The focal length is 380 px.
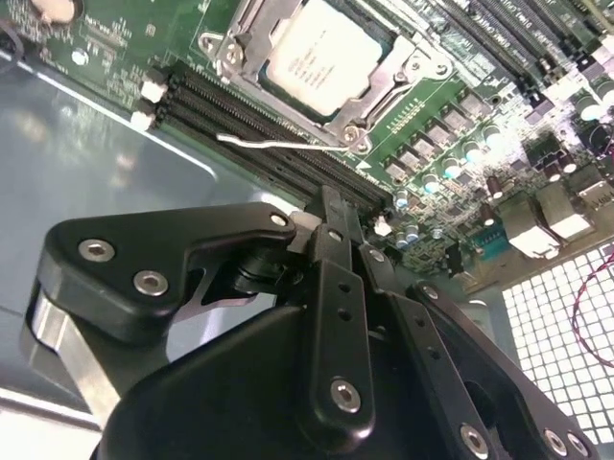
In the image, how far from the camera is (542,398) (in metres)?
0.09

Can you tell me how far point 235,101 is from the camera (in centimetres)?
20.0

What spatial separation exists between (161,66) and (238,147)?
60mm

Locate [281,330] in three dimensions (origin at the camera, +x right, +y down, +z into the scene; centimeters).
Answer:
(-0.5, 2.2, 8.0)

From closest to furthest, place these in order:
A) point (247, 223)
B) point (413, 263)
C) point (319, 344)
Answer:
point (319, 344) → point (247, 223) → point (413, 263)

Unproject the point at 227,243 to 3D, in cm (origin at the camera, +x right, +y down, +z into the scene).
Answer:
(-1.9, 0.4, 9.4)

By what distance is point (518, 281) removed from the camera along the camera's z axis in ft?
0.74

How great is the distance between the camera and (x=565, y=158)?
7.61 inches

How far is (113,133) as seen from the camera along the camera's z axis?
20.4 centimetres

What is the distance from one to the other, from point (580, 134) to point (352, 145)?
0.12 m

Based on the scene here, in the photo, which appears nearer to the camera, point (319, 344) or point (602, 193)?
point (319, 344)

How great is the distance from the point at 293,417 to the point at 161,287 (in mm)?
33

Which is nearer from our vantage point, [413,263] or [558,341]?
[558,341]

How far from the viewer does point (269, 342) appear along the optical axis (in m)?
0.08

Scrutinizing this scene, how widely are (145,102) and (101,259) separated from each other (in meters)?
0.14

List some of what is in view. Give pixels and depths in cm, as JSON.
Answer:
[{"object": "cpu", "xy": [322, 52], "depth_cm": 16.9}, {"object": "latch lever", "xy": [279, 147], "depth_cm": 21.9}]

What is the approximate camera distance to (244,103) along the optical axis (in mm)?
201

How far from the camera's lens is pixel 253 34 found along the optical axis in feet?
0.55
